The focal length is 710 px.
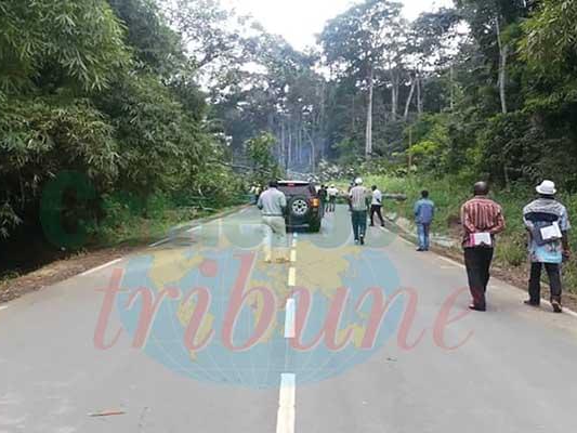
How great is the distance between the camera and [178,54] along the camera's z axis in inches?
961

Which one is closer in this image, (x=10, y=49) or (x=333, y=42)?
(x=10, y=49)

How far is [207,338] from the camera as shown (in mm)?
7203

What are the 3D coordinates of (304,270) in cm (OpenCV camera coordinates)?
(28, 95, 1259)

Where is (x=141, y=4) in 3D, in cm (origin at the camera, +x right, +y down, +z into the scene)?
(-452, -649, 2163)

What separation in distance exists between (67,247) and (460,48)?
3775cm

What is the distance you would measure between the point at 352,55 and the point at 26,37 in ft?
189

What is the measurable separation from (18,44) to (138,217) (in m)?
17.8

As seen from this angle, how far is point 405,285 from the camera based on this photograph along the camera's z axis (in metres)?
11.2

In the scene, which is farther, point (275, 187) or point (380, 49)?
point (380, 49)

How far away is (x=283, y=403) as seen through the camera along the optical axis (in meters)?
5.10

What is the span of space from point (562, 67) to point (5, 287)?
13888mm

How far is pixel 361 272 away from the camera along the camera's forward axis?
1245cm

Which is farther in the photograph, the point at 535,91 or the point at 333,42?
the point at 333,42

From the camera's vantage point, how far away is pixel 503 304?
9.69 metres

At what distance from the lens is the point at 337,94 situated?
75.1 metres

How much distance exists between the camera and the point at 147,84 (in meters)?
18.8

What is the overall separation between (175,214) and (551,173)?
18099 millimetres

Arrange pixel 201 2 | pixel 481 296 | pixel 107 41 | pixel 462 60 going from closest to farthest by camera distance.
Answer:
pixel 481 296, pixel 107 41, pixel 201 2, pixel 462 60

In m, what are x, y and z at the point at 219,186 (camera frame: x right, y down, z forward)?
(-4.11, -1.76, 41.93)

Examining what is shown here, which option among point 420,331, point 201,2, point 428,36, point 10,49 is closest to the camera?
point 420,331

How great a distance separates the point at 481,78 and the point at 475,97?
905 mm

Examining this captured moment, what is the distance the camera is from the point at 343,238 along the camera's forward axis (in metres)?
20.4
